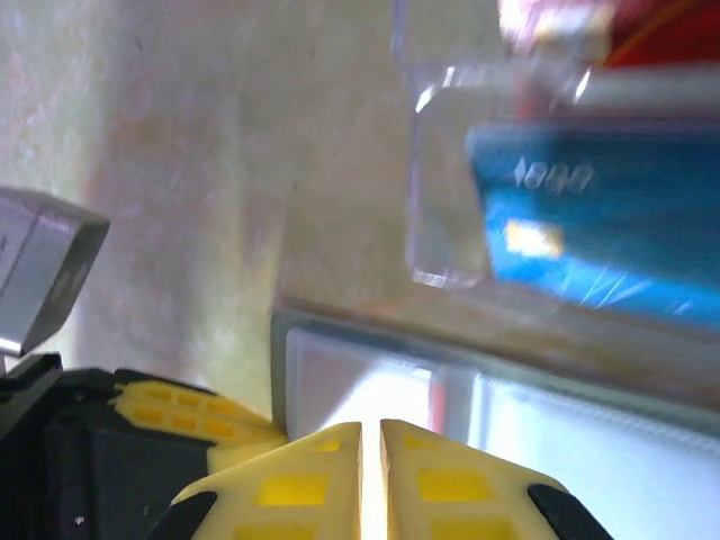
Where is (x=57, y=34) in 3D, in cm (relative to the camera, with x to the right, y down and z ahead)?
(-19.7, -15.3, 28.0)

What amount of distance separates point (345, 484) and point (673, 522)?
8.0 cm

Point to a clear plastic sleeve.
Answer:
[450,168]

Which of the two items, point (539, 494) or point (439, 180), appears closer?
point (539, 494)

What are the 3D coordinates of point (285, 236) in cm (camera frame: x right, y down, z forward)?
(-3.0, -1.3, 17.1)

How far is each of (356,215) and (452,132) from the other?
1.67 inches

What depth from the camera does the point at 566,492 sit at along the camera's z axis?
6.2 centimetres

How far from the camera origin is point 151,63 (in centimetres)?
21.7

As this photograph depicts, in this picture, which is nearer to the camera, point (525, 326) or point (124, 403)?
point (525, 326)

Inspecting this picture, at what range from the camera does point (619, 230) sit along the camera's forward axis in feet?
0.240

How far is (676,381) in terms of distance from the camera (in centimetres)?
9.9

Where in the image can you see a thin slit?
(371,425)

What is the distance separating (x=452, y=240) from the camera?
0.128 m

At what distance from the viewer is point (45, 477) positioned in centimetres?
12.9

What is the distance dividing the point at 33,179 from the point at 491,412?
37.3 centimetres

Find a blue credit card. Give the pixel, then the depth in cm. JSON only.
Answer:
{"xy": [585, 214], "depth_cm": 7.4}

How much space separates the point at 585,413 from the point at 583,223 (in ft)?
0.174

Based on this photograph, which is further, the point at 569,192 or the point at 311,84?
the point at 311,84

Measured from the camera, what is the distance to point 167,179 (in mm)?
218

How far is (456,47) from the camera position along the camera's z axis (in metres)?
0.122
